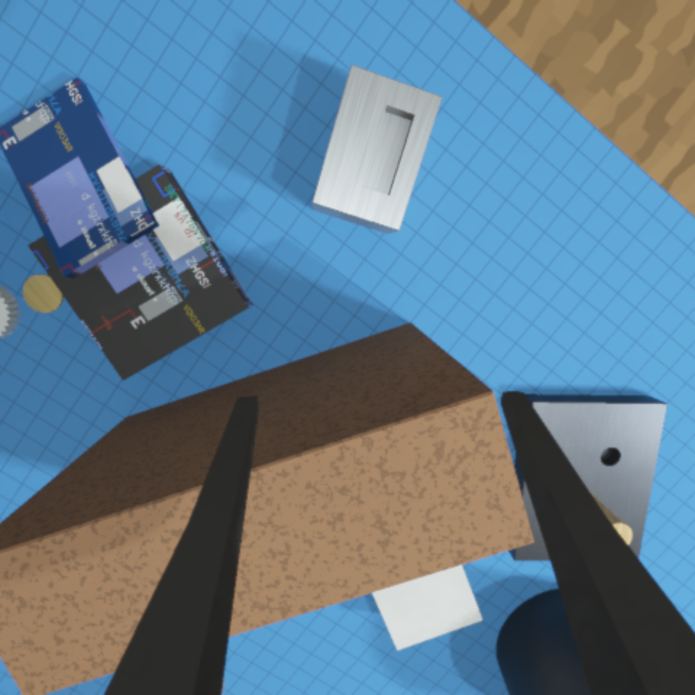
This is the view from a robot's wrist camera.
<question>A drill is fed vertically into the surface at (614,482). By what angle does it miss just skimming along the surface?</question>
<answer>90 degrees.</answer>
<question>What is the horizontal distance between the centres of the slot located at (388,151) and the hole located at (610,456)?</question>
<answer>23.4 cm.</answer>
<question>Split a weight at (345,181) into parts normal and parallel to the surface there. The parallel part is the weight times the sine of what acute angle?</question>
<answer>0 degrees.</answer>
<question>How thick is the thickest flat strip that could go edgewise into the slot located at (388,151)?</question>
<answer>1.5 cm.</answer>
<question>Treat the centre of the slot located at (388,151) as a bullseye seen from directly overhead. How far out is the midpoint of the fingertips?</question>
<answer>8.7 cm.</answer>
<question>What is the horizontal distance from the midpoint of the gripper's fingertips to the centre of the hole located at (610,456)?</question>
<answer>19.3 cm.</answer>
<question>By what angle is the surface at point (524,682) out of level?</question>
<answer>89 degrees.</answer>
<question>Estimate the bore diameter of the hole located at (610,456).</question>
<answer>1.4 cm.</answer>
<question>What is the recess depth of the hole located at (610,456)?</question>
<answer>0.9 cm.</answer>
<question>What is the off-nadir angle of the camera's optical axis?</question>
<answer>12 degrees.</answer>
